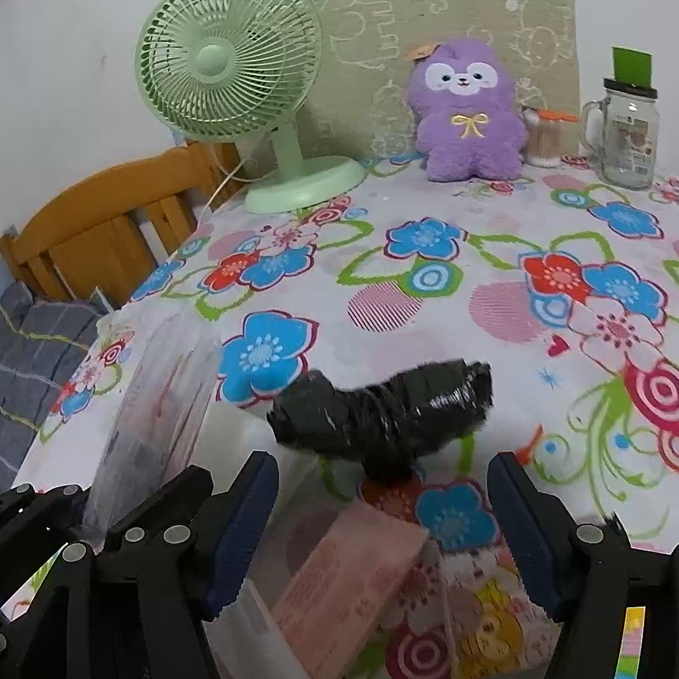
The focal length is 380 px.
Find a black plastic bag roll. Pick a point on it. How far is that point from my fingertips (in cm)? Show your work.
Where the fingertips would meet: at (384, 466), depth ≈ 12.9 cm
Black plastic bag roll: at (396, 421), depth ≈ 14.5 cm
Ahead = object depth - fingertip depth = 14.5 - 12.9 = 1.6 cm
Right of the fingertips ≈ 0.5 cm
Down from the fingertips ≈ -1.3 cm
Total distance = sqrt(ahead^2 + right^2 + down^2) = sqrt(1.6^2 + 0.5^2 + (-1.3)^2) = 2.1 cm
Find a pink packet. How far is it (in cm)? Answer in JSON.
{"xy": [328, 612], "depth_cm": 12.3}
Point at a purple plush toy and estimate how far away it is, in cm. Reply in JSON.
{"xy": [461, 92], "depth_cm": 35.7}
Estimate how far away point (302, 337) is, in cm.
25.3
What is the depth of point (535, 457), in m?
0.166
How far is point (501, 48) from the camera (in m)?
0.374
